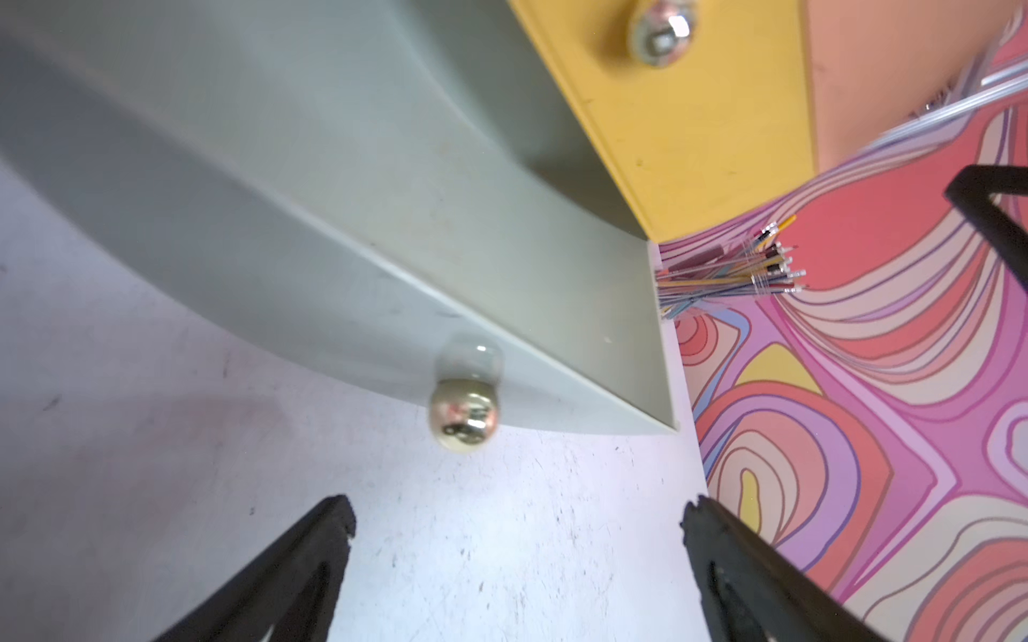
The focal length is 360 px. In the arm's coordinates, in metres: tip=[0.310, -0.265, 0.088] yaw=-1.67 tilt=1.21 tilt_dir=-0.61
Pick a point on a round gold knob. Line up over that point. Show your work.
Round gold knob: pixel (466, 402)
Spot straight below the gripper: (360, 518)
Gap right in the picture ≈ -0.010 m (measured parallel to the ground, though from here the point appears right of the landing spot)
Gap up in the picture ≈ 0.029 m
Picture right, in the arm's axes = (cos(yaw), sin(yaw)) = (cos(-1.67), sin(-1.67)) = (-0.099, -0.995)
Picture up, in the arm's axes = (-sin(yaw), cos(yaw)) = (0.995, -0.099)
Move = gap right · picture right + gap up · picture up = -0.010 · (-0.099, -0.995) + 0.029 · (0.995, -0.099) = (0.030, 0.007) m
Goal = tip + move = (0.310, -0.265) + (0.030, 0.007) = (0.340, -0.258) m
Distance to move = √(0.030² + 0.007²) = 0.031 m
Lined up before moving (within 0.02 m)? 0.031 ≥ 0.02, so no
